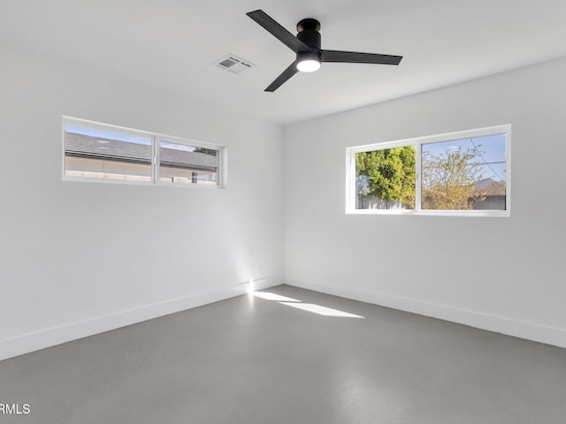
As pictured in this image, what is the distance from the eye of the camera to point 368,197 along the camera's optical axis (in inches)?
167

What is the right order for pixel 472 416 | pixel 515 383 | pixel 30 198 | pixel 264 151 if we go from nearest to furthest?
1. pixel 472 416
2. pixel 515 383
3. pixel 30 198
4. pixel 264 151

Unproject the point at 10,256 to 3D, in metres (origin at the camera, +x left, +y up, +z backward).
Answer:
(2.28, -0.38, -2.59)

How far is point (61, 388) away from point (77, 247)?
1272 mm

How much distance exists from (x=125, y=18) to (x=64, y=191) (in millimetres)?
1660

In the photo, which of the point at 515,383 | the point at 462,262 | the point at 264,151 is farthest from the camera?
the point at 264,151

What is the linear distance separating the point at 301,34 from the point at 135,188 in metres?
2.36

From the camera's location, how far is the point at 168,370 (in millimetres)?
2354

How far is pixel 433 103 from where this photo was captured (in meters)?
3.49

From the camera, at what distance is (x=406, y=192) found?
3.87m

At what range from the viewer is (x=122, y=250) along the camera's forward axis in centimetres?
327

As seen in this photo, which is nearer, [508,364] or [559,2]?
[559,2]

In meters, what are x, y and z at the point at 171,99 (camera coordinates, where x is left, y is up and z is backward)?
(1.33, 1.34, -3.63)

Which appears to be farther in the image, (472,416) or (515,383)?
(515,383)

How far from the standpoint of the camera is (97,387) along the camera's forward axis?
84.3 inches

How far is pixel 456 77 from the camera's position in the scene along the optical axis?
3.12m

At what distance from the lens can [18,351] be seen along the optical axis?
2.60 metres

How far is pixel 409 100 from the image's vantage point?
12.1 ft

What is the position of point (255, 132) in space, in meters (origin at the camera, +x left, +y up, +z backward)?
(0.42, 1.20, -4.62)

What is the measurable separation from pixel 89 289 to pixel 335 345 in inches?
95.7

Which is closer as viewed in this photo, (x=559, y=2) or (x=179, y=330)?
(x=559, y=2)

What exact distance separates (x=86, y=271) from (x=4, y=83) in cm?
176

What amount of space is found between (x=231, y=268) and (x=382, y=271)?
205 cm
